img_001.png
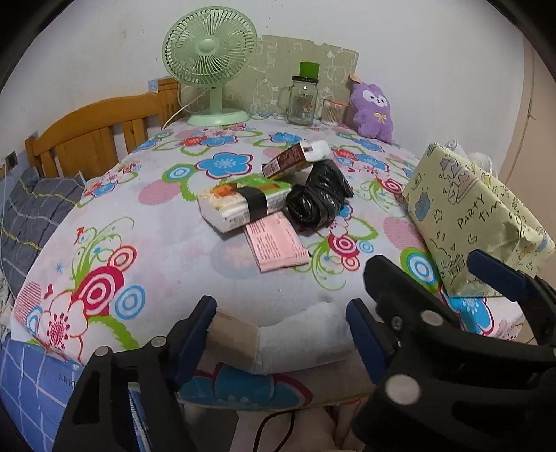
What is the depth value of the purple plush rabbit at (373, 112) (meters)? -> Approx. 0.496 metres
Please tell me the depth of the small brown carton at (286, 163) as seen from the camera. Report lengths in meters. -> Approx. 0.215 metres
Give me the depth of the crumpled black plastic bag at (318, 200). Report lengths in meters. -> Approx. 0.171 metres
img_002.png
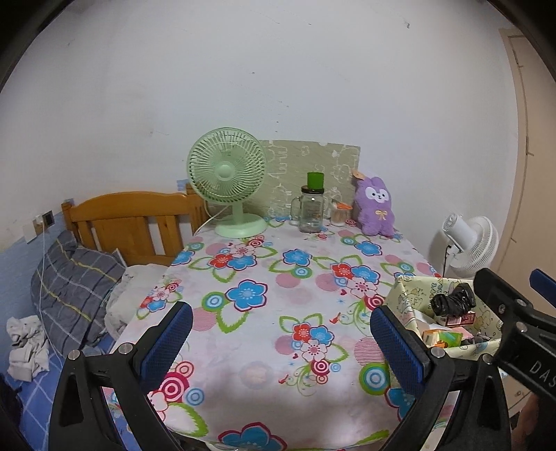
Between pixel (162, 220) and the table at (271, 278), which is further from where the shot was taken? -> Pixel (162, 220)
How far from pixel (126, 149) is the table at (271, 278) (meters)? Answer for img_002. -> Approx. 0.798 metres
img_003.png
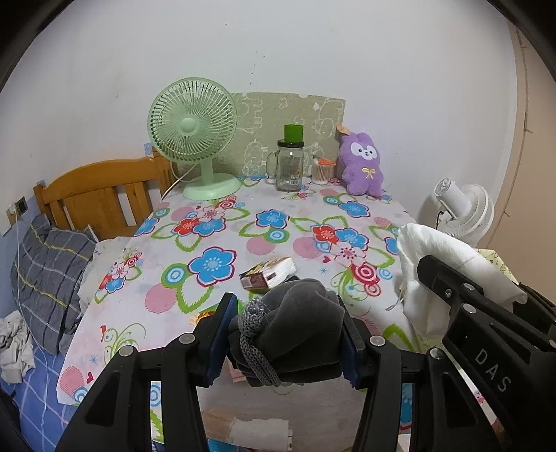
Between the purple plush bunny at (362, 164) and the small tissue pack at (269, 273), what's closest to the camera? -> The small tissue pack
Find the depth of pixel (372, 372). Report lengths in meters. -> Approx. 0.062 metres
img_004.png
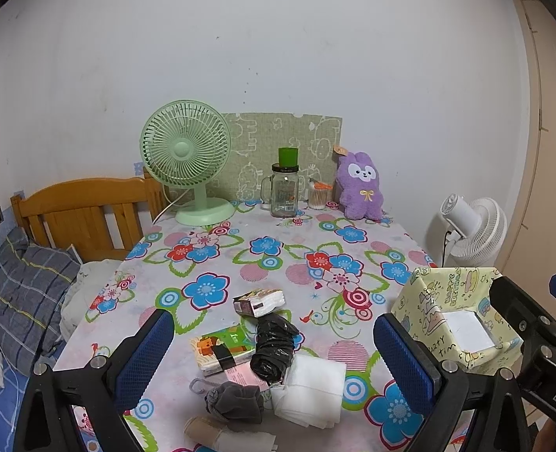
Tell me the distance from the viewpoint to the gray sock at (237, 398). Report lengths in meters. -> Approx. 0.177 metres
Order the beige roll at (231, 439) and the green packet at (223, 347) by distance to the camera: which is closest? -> The beige roll
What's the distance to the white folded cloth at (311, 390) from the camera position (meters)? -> Approx. 0.210 metres
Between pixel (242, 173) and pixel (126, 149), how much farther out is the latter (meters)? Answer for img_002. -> Approx. 0.143 metres
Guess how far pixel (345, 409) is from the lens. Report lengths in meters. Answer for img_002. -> Approx. 0.201 metres
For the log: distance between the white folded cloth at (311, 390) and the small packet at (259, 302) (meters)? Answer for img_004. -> Approx. 0.128 metres
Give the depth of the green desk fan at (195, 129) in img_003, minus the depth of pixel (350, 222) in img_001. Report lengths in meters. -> 0.177 metres
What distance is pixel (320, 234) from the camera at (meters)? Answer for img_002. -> Approx. 0.666 metres
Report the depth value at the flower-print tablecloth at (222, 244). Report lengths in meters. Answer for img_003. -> Approx. 0.389 metres
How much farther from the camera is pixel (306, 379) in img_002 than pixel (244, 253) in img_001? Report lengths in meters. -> 0.082 metres
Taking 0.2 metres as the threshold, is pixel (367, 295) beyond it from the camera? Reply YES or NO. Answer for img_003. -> YES
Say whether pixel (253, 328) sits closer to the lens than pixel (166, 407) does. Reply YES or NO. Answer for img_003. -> NO
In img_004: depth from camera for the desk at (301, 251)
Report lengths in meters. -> Approx. 0.505 metres
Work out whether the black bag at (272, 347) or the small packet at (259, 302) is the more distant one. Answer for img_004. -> The small packet
